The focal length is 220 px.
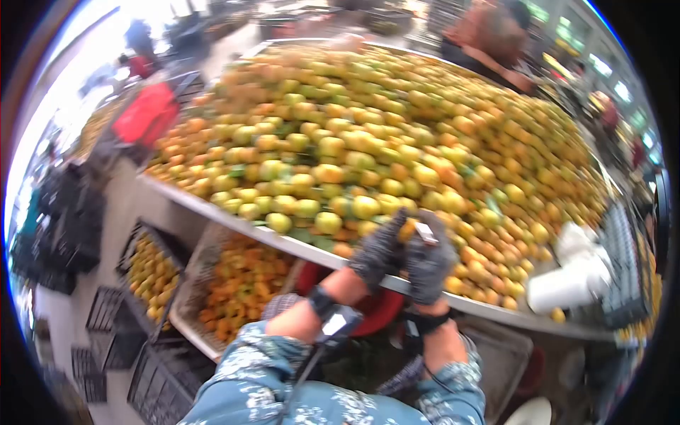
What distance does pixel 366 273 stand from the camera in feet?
0.97

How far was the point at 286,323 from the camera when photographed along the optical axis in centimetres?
29.4

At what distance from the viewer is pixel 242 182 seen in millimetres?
494

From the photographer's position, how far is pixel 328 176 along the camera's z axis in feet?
1.47

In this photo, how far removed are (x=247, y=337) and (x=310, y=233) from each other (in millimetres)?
249

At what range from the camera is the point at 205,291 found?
27.88 inches

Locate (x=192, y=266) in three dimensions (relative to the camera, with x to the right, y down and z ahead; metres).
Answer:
(-0.490, 0.138, 0.606)

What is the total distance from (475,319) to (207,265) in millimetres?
876

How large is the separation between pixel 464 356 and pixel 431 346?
67 millimetres

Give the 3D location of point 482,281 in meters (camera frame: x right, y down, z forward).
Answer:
(0.323, 0.126, 0.400)

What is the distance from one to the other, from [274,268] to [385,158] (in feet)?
1.58

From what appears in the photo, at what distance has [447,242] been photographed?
28.5 centimetres

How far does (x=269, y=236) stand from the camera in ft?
1.46

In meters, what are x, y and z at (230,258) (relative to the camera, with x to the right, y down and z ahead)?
(-0.373, 0.114, 0.683)

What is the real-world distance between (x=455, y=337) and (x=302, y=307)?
0.832 feet

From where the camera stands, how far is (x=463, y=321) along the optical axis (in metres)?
0.51

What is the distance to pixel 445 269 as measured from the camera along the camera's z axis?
11.15 inches
